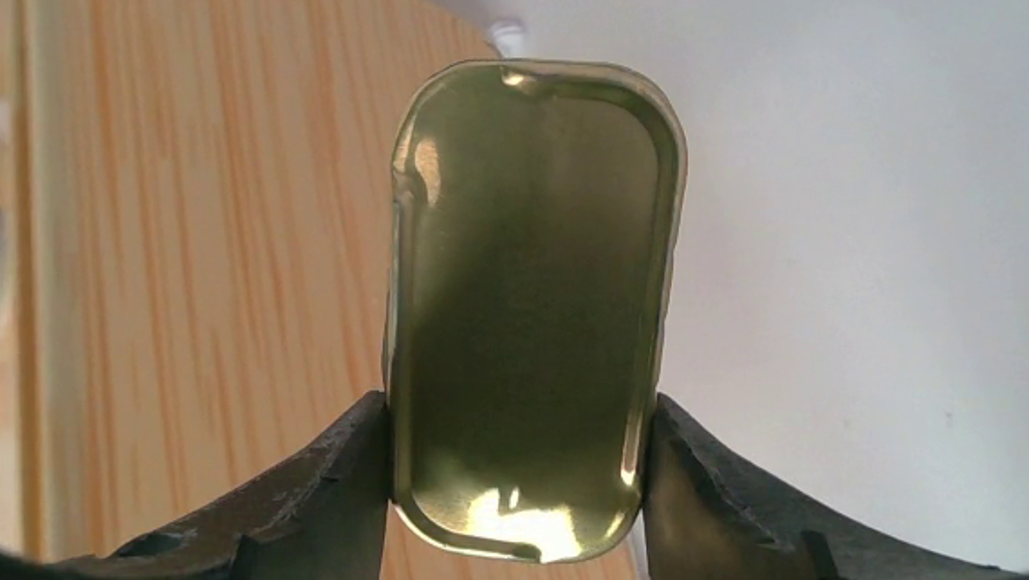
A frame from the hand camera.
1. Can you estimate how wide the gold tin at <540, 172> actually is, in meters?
Approx. 0.048 meters.
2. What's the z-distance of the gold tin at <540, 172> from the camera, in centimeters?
Approx. 11.7 centimeters.
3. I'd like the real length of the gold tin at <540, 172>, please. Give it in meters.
Approx. 0.091 meters.
